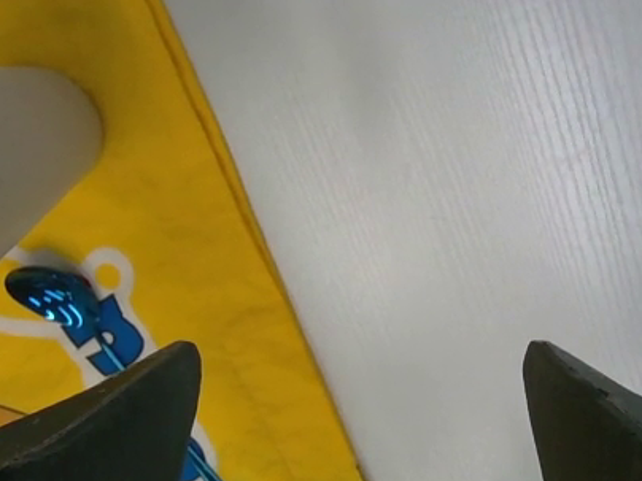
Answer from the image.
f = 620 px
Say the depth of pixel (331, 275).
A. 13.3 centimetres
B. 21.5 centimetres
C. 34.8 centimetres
C. 34.8 centimetres
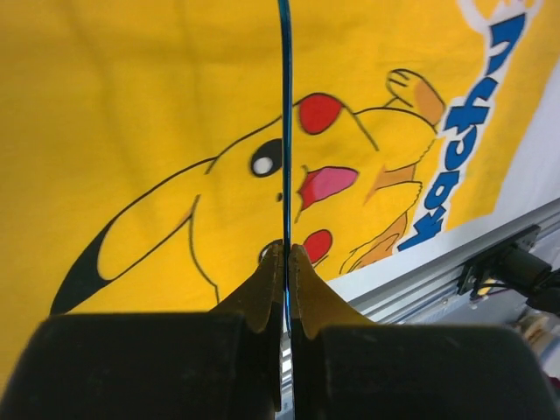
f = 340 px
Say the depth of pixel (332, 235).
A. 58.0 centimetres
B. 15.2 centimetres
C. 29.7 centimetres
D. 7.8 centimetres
C. 29.7 centimetres
